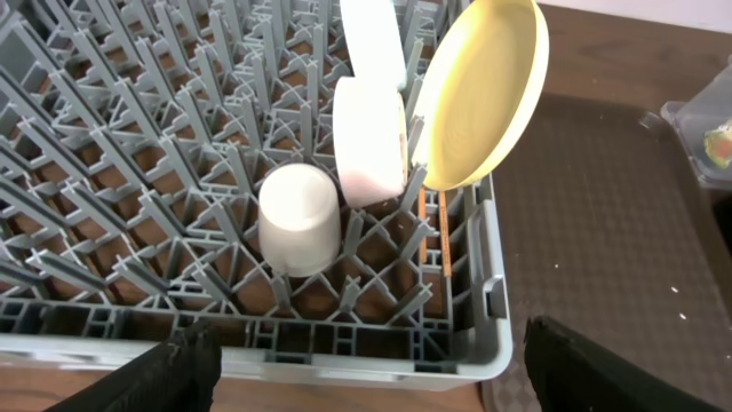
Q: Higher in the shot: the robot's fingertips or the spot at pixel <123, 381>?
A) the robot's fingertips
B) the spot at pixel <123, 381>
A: A) the robot's fingertips
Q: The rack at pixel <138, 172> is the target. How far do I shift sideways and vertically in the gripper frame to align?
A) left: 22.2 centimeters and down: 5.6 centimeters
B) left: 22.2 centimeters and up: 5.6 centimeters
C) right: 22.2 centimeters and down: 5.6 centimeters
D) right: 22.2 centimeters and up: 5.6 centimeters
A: A) left: 22.2 centimeters and down: 5.6 centimeters
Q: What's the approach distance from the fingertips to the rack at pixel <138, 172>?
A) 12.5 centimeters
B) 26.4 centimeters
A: B) 26.4 centimeters
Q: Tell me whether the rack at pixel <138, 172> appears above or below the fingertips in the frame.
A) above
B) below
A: A) above
